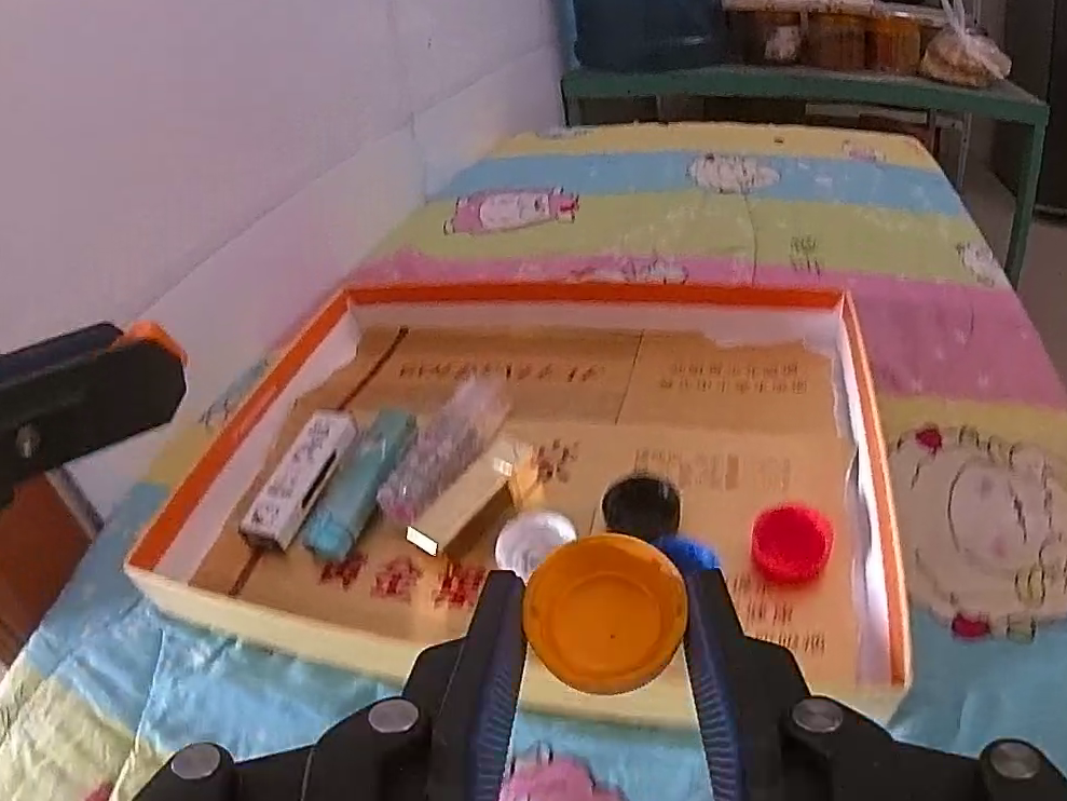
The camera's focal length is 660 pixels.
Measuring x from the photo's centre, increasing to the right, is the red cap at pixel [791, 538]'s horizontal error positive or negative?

Positive.

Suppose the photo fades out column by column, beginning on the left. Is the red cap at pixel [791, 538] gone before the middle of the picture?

No.

